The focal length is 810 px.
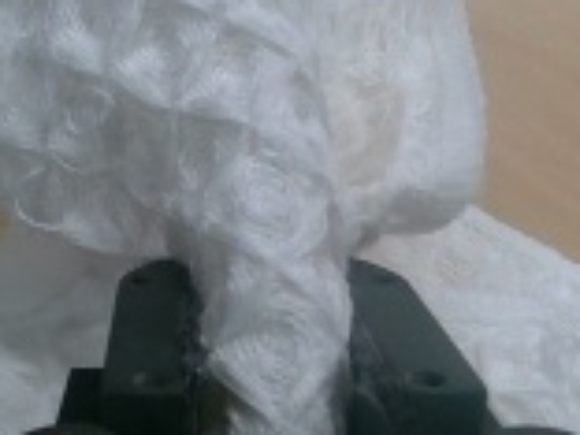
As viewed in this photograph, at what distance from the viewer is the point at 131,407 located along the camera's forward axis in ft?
0.226

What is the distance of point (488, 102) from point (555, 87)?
2.1cm

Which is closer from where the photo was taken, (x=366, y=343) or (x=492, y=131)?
(x=366, y=343)

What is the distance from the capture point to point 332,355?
0.082m

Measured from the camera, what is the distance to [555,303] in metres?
0.117

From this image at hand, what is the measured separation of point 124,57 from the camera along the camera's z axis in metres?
0.085

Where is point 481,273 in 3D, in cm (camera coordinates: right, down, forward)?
(2.8, 0.8, 12.4)

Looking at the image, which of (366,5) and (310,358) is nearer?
(310,358)

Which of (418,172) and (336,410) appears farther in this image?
(418,172)

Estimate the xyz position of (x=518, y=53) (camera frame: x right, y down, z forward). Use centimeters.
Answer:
(6.2, -4.4, 23.6)

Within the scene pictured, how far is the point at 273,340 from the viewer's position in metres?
0.080

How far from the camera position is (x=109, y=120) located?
0.086m

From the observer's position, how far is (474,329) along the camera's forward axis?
112 millimetres

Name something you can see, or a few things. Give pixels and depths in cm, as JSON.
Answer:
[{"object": "white tissue", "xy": [221, 113], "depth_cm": 8.3}]

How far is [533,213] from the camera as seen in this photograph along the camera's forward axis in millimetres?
196

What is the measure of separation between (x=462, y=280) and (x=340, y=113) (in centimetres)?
3.5

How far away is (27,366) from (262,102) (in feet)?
0.164

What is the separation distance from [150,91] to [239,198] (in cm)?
1.5
